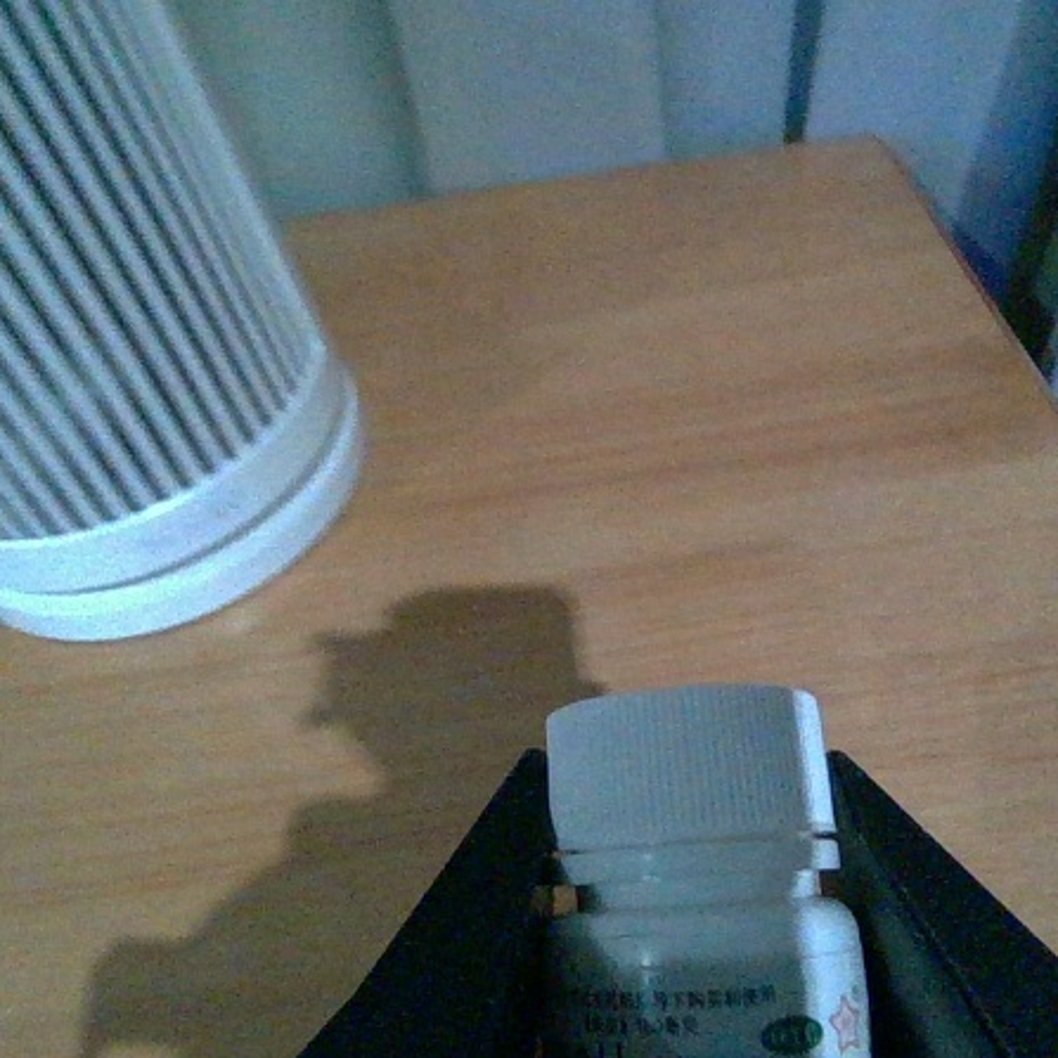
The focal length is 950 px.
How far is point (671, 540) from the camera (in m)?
0.230
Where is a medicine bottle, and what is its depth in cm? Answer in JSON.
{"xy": [706, 976], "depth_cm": 7.3}
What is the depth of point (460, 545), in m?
0.234
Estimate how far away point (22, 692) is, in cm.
21.7
